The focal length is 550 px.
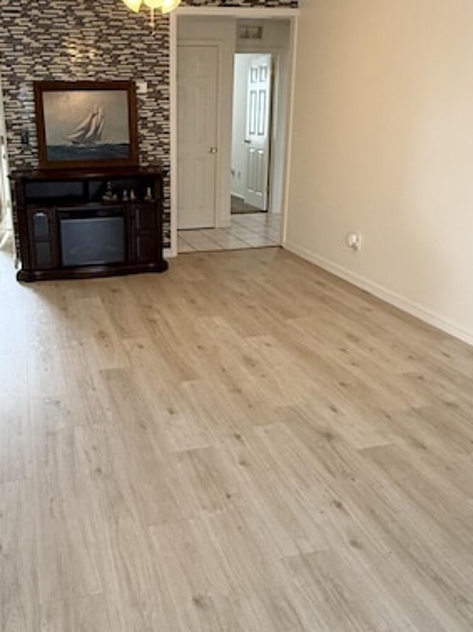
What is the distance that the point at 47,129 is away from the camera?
4.64 metres

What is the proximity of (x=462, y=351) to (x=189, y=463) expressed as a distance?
204cm

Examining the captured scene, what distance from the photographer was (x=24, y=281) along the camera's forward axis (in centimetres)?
455

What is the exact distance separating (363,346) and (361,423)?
0.95 metres

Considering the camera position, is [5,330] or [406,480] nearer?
[406,480]

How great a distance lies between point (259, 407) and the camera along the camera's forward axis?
2.84 m

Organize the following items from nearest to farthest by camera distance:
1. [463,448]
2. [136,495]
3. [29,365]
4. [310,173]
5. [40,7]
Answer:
[136,495]
[463,448]
[29,365]
[40,7]
[310,173]

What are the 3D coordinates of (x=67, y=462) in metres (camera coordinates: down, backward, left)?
(0.61, -2.29, 0.73)

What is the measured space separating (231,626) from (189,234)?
5.04 metres

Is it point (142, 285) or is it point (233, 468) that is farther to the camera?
point (142, 285)

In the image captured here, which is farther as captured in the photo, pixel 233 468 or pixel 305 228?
pixel 305 228

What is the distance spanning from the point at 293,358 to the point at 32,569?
199cm

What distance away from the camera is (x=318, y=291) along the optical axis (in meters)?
4.61

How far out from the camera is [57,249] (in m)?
4.61

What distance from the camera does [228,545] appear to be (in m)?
1.94

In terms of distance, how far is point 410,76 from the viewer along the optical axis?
3.90 m

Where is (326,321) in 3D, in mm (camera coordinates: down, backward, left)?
(19, -4002, -577)

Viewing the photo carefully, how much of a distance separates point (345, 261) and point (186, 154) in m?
2.47

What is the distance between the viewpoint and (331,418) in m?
2.77

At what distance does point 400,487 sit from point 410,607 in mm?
581

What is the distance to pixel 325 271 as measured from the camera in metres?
5.17

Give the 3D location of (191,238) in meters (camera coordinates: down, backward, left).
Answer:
(-0.90, -6.17, 0.56)

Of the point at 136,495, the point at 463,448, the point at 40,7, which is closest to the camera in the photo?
the point at 136,495
